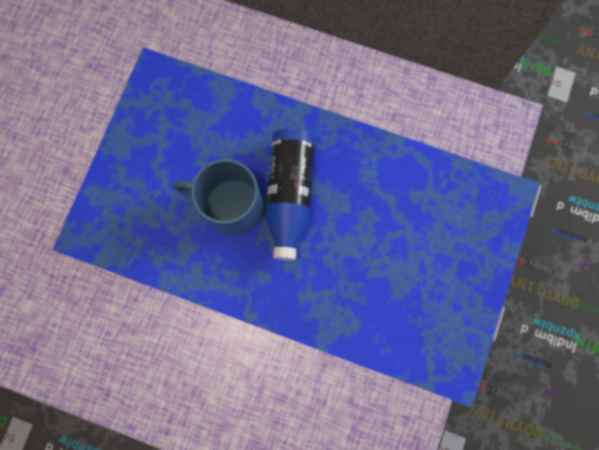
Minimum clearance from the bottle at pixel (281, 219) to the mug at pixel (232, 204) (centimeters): 0.7
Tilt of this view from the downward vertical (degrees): 11
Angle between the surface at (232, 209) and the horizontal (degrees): 0
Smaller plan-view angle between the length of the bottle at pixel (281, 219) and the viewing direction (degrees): 8
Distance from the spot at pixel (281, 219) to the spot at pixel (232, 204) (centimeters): 9.5
